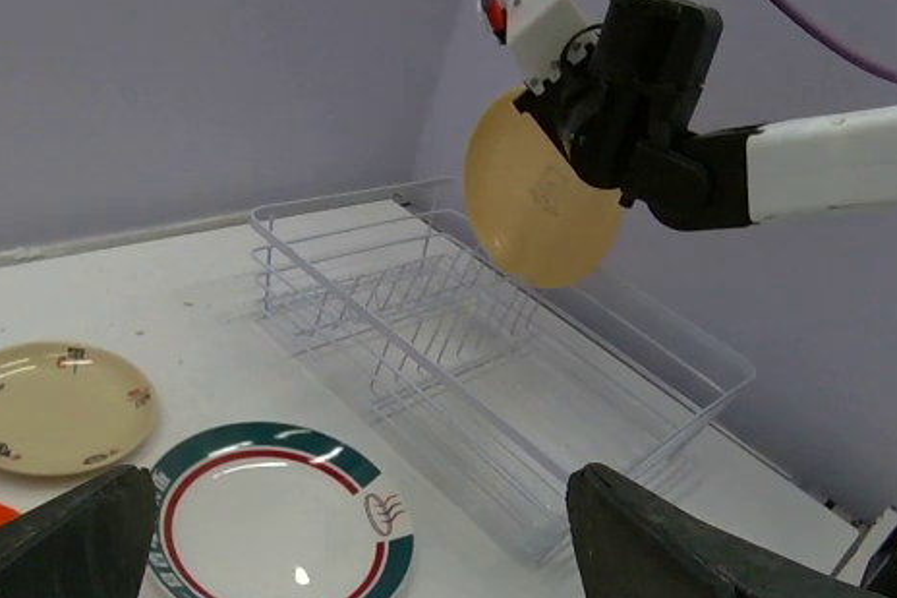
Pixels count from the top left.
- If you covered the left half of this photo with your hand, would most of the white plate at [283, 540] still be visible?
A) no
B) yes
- A
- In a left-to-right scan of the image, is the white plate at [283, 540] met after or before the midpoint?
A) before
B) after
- A
